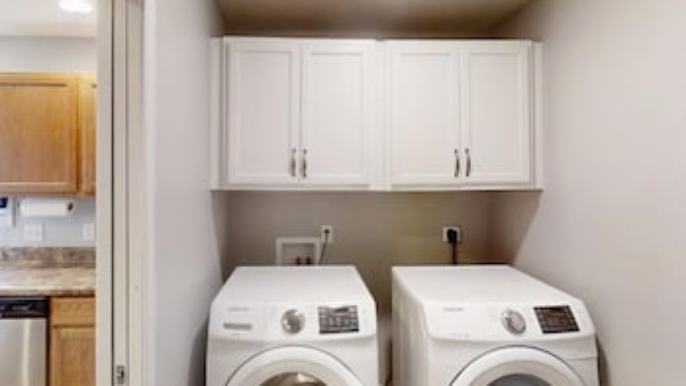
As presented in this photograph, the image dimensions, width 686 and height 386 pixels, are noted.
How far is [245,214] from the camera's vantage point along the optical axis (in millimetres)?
2833

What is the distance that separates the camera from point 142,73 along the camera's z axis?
1280 millimetres

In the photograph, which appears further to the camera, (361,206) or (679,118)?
(361,206)

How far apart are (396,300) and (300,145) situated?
0.93 metres

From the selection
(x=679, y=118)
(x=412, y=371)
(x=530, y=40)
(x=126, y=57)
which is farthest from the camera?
(x=530, y=40)

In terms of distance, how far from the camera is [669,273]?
1614 mm

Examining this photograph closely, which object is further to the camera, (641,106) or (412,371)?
(412,371)

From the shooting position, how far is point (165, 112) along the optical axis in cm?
150

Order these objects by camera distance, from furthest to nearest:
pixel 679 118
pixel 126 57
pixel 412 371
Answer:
pixel 412 371, pixel 679 118, pixel 126 57

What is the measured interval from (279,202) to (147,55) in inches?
63.7

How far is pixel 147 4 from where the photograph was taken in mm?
1287

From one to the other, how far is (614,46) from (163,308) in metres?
1.87

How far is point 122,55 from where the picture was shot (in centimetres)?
128

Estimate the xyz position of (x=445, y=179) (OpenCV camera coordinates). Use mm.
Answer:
(507, -77, 2429)

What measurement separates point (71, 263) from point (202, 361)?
147 centimetres

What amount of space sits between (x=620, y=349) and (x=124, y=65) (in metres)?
1.97

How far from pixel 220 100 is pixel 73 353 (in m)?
1.53

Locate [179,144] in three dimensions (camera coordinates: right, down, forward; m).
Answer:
(-0.59, -0.18, 1.67)

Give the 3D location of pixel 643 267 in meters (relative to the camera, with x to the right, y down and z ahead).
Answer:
(1.03, 0.25, 1.73)

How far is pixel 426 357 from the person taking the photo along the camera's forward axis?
1857 mm

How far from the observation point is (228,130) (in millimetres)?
2273

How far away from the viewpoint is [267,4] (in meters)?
2.43
